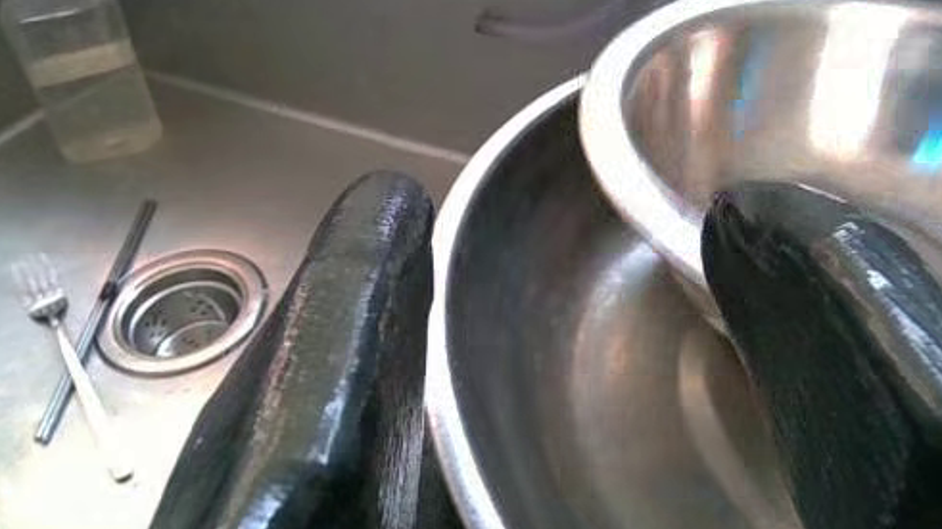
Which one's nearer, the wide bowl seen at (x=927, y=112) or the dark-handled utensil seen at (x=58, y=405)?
wide bowl
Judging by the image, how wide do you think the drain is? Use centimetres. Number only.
10.2
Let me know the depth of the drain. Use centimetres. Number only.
48.3
